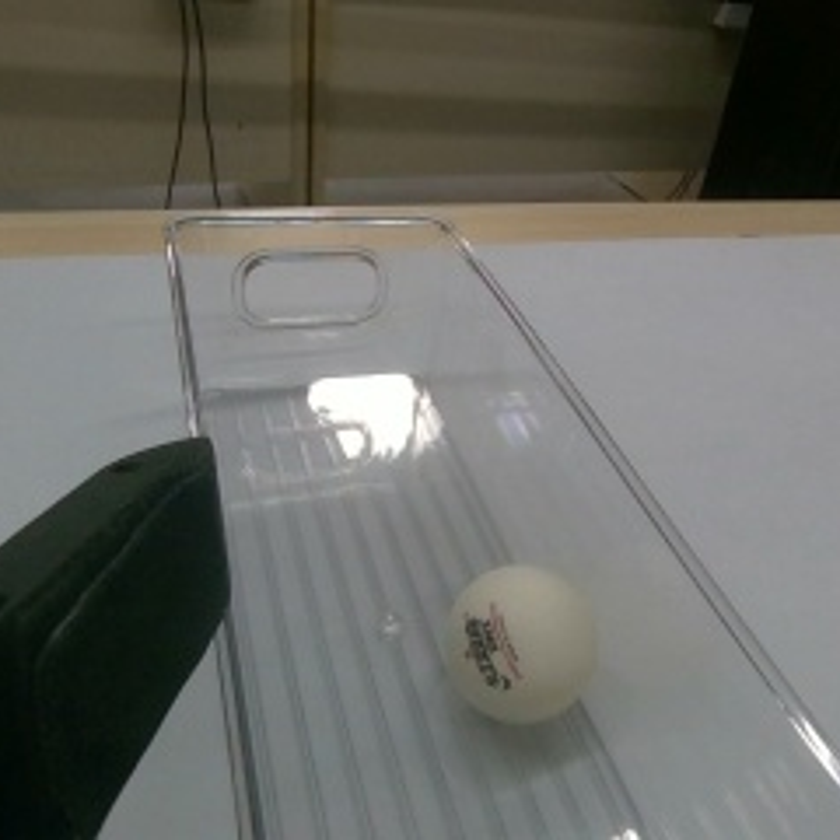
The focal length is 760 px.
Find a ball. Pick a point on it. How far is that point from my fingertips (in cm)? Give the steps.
Where the fingertips would meet: pixel (558, 471), depth ≈ 11.4 cm
Ball: pixel (523, 638), depth ≈ 18.9 cm
Forward = object depth − fingertip depth = 18.9 − 11.4 = 7.5 cm
Right of the fingertips ≈ -0.2 cm
Down from the fingertips ≈ 4.7 cm
Distance = √(forward² + right² + down²) = √(7.5² + (-0.2)² + 4.7²) = 8.9 cm
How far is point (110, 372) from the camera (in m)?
0.302
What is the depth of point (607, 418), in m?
0.331
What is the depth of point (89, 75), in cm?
127.0
